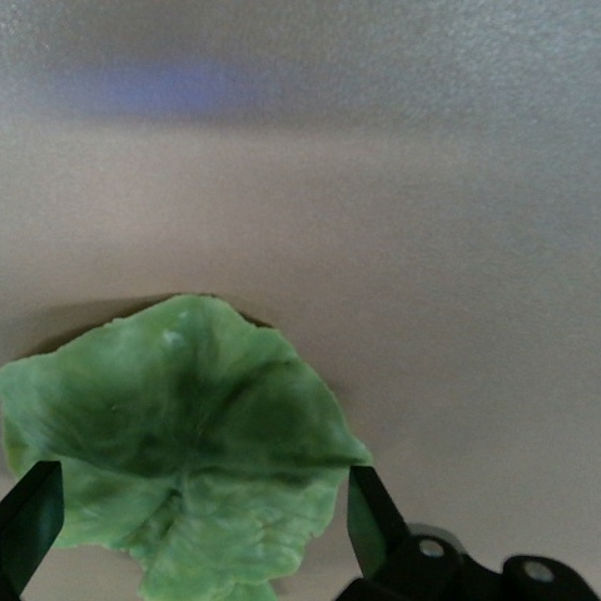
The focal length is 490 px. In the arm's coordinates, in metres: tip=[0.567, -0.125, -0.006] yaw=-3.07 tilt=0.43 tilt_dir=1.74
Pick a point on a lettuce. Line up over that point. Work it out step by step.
Lettuce: at (205, 450)
Spot straight below the gripper: (206, 489)
Offset right in the picture ≈ 0.001 m
Offset up in the picture ≈ 0.029 m
Picture right, in the arm's axes = (cos(yaw), sin(yaw)) = (cos(-3.07), sin(-3.07)) = (-0.997, -0.072)
Picture up, in the arm's axes = (-sin(yaw), cos(yaw)) = (0.072, -0.997)
Move = offset right × picture right + offset up × picture up = 0.001 × (-0.997, -0.072) + 0.029 × (0.072, -0.997) = (0.001, -0.029) m
Goal = tip + move = (0.567, -0.125) + (0.001, -0.029) = (0.568, -0.154) m
Distance to move = √(0.001² + (-0.029)²) = 0.029 m
Lined up to begin with (within 0.02 m)? 0.029 ≥ 0.02, so no
